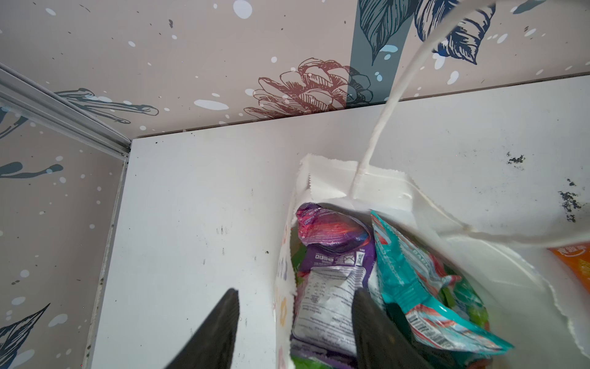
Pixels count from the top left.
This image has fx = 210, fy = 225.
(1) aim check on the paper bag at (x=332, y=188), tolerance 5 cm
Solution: yes
